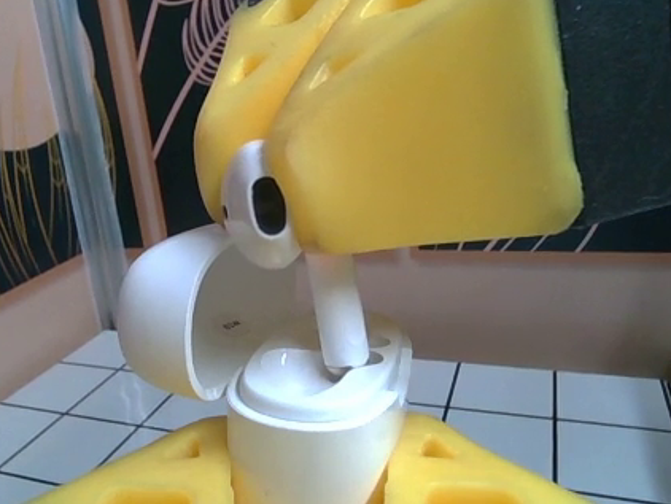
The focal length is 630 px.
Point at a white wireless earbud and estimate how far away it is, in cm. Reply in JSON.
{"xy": [256, 223], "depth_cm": 7.1}
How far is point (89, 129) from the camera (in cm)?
85.4
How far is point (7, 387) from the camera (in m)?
0.764
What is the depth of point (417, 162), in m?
0.070
